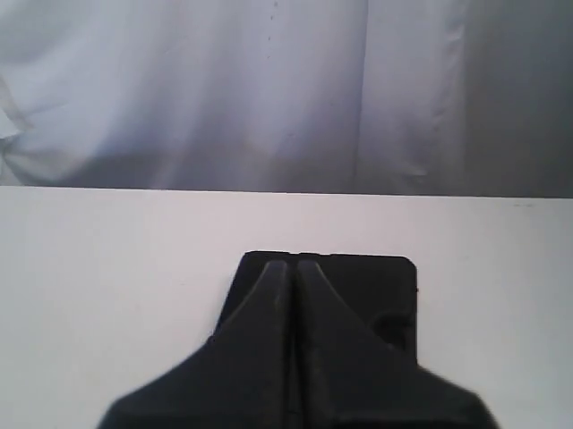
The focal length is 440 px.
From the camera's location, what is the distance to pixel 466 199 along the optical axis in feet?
2.17

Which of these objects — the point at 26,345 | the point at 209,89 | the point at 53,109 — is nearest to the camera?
the point at 26,345

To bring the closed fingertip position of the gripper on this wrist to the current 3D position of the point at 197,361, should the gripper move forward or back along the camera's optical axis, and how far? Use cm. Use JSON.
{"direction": "back", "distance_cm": 5.1}

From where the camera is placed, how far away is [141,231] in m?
0.72

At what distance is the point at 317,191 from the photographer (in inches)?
33.93

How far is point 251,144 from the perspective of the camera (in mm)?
820

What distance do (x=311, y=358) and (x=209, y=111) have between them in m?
0.76

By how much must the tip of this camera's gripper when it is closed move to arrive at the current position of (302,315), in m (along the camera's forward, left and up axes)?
(-0.029, -0.002, 0.009)

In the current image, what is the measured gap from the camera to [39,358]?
0.56 m

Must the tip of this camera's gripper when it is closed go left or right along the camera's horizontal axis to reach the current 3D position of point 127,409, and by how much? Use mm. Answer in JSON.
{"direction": "left", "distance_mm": 20}

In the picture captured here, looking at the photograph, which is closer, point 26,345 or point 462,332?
point 462,332

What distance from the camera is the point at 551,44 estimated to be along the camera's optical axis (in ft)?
2.16

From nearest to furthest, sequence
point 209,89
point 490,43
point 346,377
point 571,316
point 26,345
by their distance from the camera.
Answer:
1. point 346,377
2. point 571,316
3. point 26,345
4. point 490,43
5. point 209,89

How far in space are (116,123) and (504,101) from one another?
68.5cm

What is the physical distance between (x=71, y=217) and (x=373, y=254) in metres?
0.52

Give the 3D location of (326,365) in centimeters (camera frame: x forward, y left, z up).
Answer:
(6.7, -0.6, -2.6)

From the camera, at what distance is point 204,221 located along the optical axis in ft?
2.33

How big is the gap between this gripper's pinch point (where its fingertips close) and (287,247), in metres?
0.52

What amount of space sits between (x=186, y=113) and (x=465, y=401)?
31.32 inches

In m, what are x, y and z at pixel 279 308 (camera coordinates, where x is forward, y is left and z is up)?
(0.089, 0.001, -0.023)

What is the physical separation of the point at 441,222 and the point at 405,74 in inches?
9.29

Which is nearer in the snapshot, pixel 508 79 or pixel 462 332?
pixel 462 332

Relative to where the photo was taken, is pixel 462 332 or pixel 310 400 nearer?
pixel 310 400

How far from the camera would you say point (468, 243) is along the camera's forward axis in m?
0.60

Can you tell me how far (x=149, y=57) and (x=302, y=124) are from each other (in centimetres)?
28.1

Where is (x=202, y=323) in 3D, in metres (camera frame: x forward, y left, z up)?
(0.566, 0.105, -0.162)

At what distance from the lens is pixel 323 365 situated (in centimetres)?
6.7
